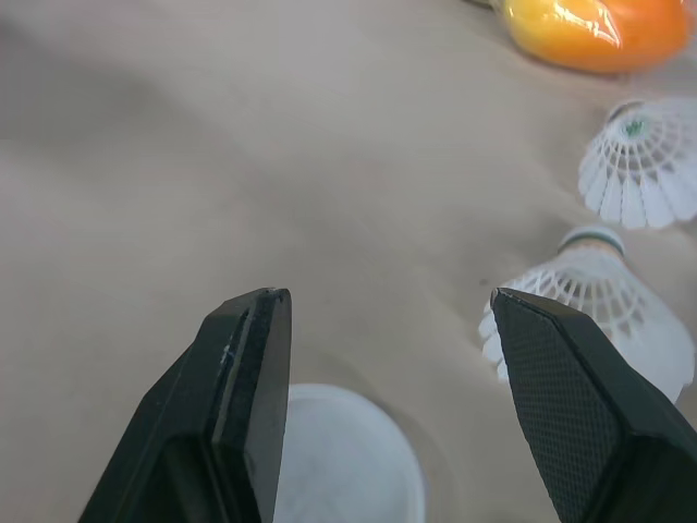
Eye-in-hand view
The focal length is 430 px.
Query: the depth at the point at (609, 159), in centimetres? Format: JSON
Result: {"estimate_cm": 19}
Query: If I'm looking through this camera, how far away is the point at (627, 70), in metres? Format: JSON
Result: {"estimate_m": 0.26}
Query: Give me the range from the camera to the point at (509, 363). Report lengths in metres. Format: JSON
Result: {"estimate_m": 0.10}
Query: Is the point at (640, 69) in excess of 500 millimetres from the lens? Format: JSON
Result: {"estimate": false}
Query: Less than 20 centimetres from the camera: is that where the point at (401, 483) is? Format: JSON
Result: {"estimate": true}
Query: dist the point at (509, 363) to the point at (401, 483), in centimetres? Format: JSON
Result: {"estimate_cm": 5}
